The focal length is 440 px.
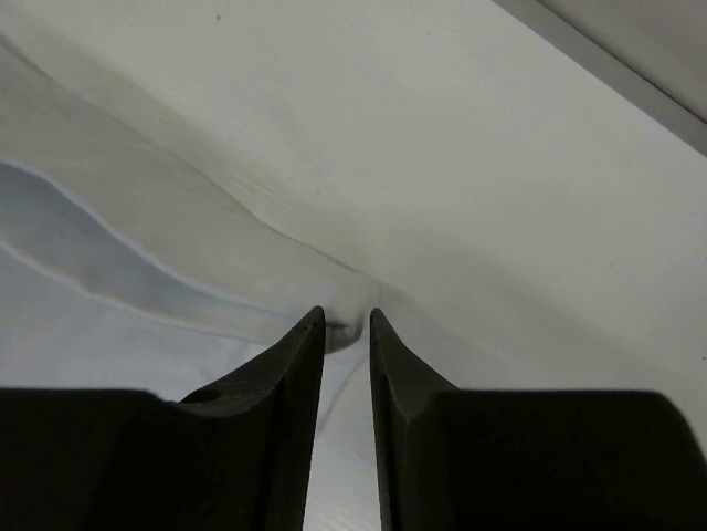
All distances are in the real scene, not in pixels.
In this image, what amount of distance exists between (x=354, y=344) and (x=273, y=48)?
176 mm

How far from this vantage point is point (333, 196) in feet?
0.81

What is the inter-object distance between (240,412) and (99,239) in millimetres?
208

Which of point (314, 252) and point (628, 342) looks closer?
point (314, 252)

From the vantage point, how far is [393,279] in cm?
25.2

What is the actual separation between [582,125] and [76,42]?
0.30 metres

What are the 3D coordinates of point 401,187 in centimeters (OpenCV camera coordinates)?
(2.2, -4.4, 25.3)

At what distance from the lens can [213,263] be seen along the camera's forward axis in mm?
233

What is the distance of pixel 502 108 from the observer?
0.854 feet

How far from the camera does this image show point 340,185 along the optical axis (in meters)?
0.25

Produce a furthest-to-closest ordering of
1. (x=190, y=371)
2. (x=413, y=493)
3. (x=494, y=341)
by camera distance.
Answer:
(x=494, y=341) > (x=190, y=371) > (x=413, y=493)

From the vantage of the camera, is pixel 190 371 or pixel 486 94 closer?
pixel 190 371

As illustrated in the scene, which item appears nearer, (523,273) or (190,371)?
(190,371)

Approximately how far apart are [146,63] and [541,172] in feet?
0.78

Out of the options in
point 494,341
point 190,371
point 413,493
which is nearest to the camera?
point 413,493

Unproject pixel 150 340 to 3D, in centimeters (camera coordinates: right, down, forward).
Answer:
(-11.7, 4.3, 23.6)

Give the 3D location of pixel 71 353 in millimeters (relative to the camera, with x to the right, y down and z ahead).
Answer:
(-158, 49, 232)

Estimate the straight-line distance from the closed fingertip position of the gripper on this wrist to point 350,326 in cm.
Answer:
9.3

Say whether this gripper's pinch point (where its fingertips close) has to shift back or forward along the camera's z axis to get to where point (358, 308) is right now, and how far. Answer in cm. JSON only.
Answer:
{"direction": "forward", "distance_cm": 9.4}

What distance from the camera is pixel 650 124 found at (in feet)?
0.90

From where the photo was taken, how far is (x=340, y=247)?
0.25 meters

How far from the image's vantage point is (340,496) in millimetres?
248

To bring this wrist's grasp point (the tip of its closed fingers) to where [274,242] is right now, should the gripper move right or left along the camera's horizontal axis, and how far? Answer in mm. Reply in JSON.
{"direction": "left", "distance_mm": 44}

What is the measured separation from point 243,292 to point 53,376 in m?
0.11

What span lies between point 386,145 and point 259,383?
0.20 m

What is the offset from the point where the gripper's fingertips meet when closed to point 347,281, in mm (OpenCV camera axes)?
(-3, -8, 96)

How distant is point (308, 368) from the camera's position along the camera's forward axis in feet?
0.41
